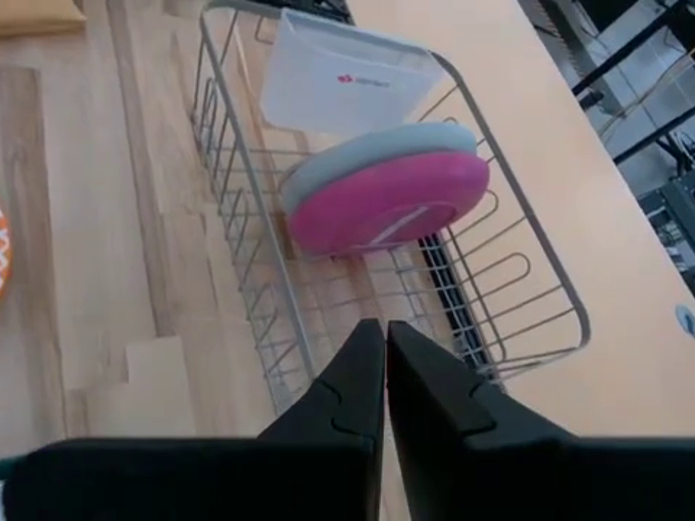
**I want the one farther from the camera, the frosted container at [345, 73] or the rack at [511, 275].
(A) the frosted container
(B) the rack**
(B)

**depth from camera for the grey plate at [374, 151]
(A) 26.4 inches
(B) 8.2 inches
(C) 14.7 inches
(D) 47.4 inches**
(C)

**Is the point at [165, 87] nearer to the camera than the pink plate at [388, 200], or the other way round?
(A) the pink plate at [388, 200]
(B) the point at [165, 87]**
(A)

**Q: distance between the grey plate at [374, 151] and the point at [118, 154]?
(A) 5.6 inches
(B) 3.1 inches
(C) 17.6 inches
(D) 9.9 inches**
(D)

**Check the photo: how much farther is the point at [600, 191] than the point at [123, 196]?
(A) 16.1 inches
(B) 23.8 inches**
(B)

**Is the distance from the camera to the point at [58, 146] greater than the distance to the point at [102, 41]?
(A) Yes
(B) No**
(B)

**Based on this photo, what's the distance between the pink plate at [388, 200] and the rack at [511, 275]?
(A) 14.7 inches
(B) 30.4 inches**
(A)

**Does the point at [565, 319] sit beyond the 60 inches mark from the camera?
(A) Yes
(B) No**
(B)

